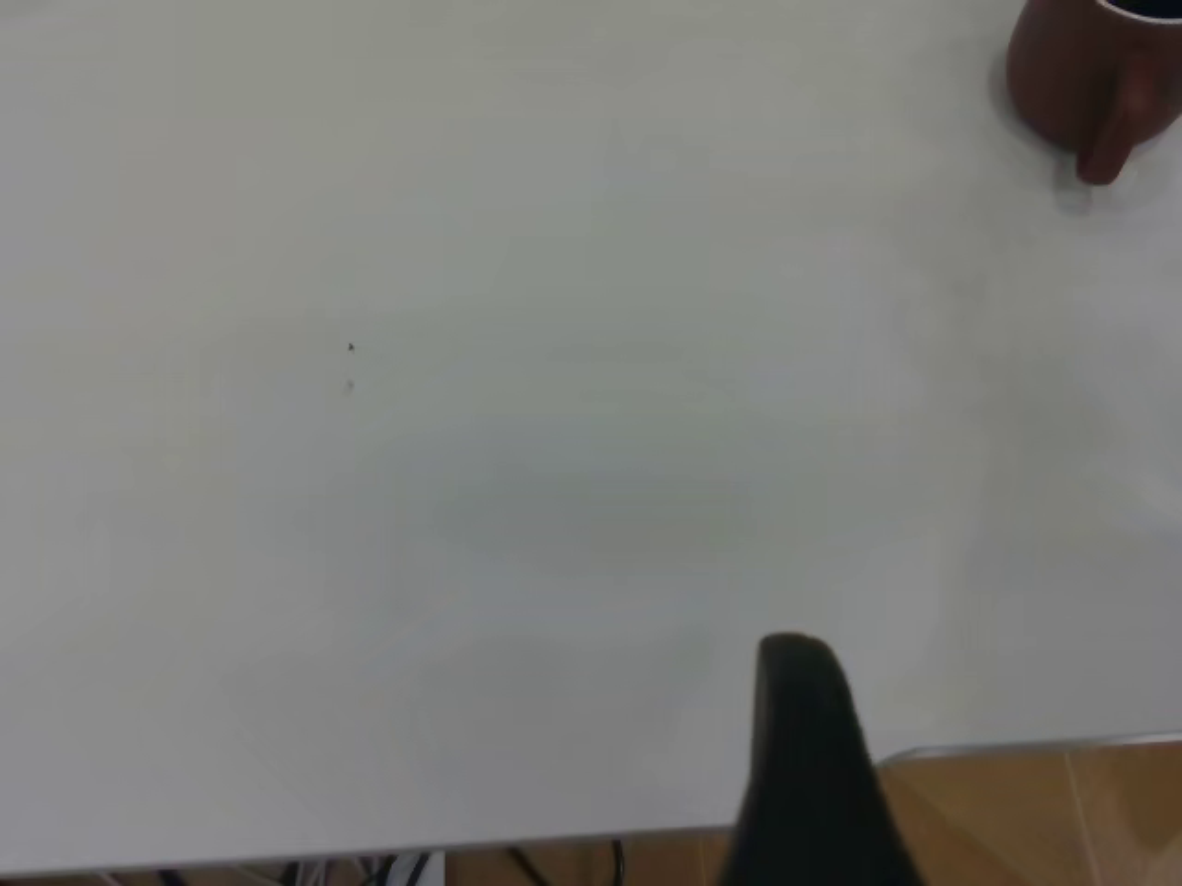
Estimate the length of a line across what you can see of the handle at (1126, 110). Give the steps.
True size ≈ 6.2 cm
Endpoints: (1091, 183), (1150, 63)
Size in the image = √((1150 - 1091)² + (183 - 63)²) = 134 px
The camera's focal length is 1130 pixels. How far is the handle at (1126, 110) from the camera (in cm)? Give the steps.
Depth = focal length · true size / size in the image = 1130 · 6.2 / 134 = 52.3 cm
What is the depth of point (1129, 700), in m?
0.473
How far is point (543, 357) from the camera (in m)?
0.555
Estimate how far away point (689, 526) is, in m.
0.514
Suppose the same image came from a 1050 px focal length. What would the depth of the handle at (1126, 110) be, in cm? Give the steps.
Depth = focal length · true size / size in the image = 1050 · 6.2 / 134 = 48.6 cm
